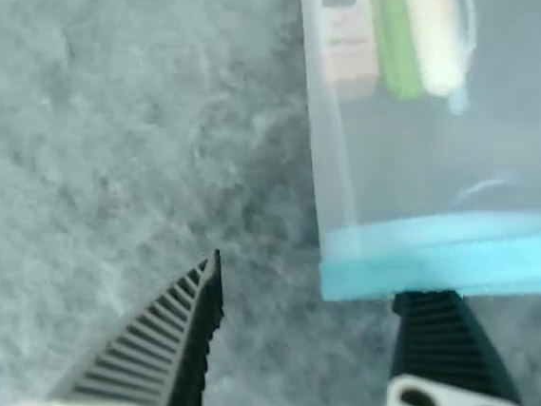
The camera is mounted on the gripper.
what is distance between point 67,64 and point 148,294
(in inches)
=> Approx. 3.9 inches.
What is the true 3D distance from point 189,121 to point 184,177 (inches)?
=> Approx. 0.8 inches.
Using depth, how far is point 202,8 from point 190,147 (inches)?
=> Approx. 2.1 inches.
From this vantage point, how far off is point 190,147 (inches)?
=> Approx. 6.1 inches.
How far does the camera sit from point 189,121 (inches)?
=> Approx. 6.2 inches.
